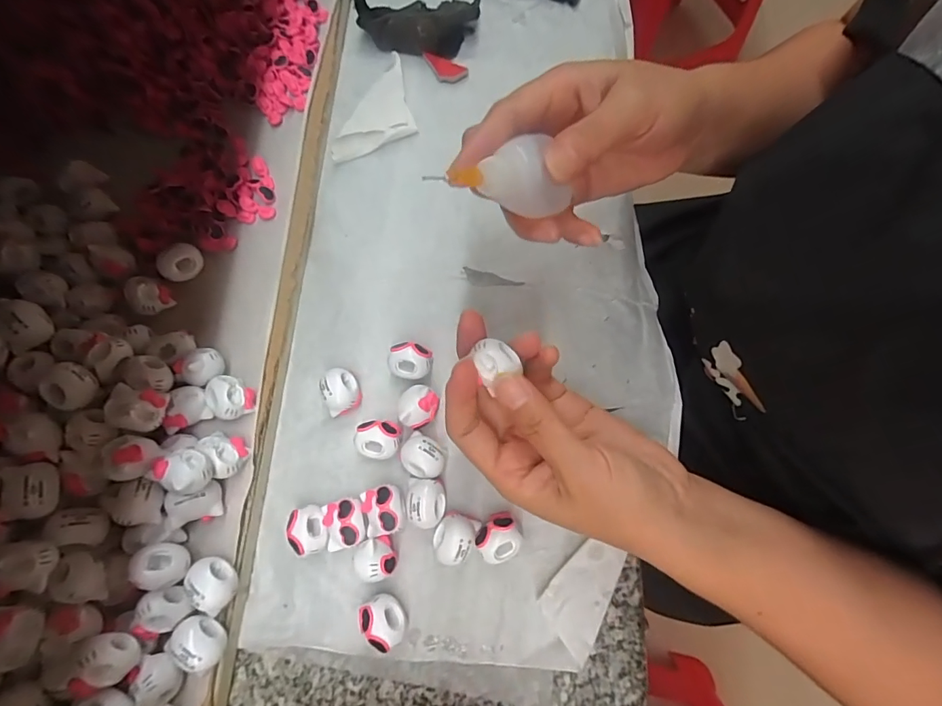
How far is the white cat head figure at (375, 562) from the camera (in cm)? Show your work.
Opposite edges: (375, 538), (375, 582)
Actual span ≈ 2.4 cm
Apparent span = 582 - 538 = 44 px
Focal length ≈ 460 px
Distance from the camera = focal length · actual span / apparent span = 460 · 2.4 / 44 = 25.1 cm
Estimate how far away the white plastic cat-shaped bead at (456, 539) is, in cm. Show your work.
Opposite edges: (462, 514), (444, 565)
Actual span ≈ 2.9 cm
Apparent span = √((462 - 444)² + (565 - 514)²) = 54 px
Distance from the camera = focal length · actual span / apparent span = 460 · 2.9 / 54 = 24.7 cm
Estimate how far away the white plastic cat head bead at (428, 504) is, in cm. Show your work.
Opposite edges: (425, 478), (425, 529)
Actual span ≈ 2.8 cm
Apparent span = 529 - 478 = 51 px
Distance from the camera = focal length · actual span / apparent span = 460 · 2.8 / 51 = 25.3 cm
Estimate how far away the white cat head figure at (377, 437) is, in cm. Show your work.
Opposite edges: (353, 439), (401, 439)
Actual span ≈ 2.7 cm
Apparent span = 401 - 353 = 48 px
Distance from the camera = focal length · actual span / apparent span = 460 · 2.7 / 48 = 25.9 cm
